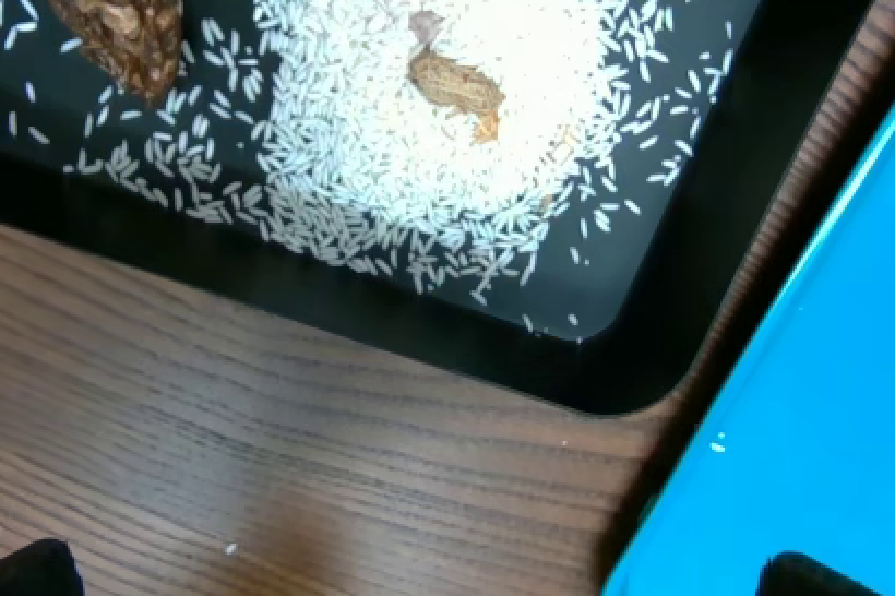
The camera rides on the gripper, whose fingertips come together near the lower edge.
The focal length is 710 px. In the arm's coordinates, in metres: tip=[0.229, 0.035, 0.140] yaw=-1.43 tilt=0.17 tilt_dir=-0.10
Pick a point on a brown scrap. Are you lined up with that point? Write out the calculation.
Brown scrap: at (116, 3)
Spot straight below the gripper: (401, 322)
Gap right in the image ≈ -0.073 m
Gap up in the image ≈ 0.088 m
Image right, in the arm's axes = (cos(yaw), sin(yaw)) = (cos(-1.43), sin(-1.43)) = (0.140, -0.990)
Image up, in the arm's axes = (-sin(yaw), cos(yaw)) = (0.990, 0.140)
Move = gap right × image right + gap up × image up = -0.073 × (0.140, -0.990) + 0.088 × (0.990, 0.140) = (0.077, 0.085) m
Goal = tip + move = (0.229, 0.035) + (0.077, 0.085) = (0.306, 0.120) m
Distance to move = √(0.077² + 0.085²) = 0.115 m
Lined up (within 0.02 m)? 0.115 ≥ 0.02, so no
